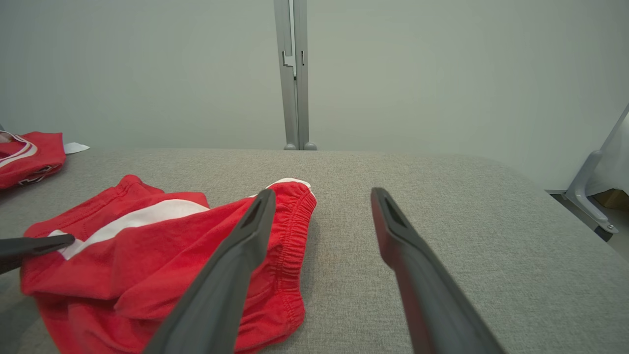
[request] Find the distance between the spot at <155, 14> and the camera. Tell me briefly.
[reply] Depth: 53.1 centimetres.
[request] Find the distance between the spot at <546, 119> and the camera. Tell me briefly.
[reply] Depth: 65.5 centimetres.
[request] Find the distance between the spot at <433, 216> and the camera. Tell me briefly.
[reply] Depth: 27.2 centimetres.
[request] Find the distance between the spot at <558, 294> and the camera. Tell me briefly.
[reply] Depth: 19.2 centimetres.
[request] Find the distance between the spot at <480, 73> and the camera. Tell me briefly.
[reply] Depth: 59.4 centimetres.
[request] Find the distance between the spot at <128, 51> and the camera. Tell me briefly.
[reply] Depth: 56.9 centimetres.
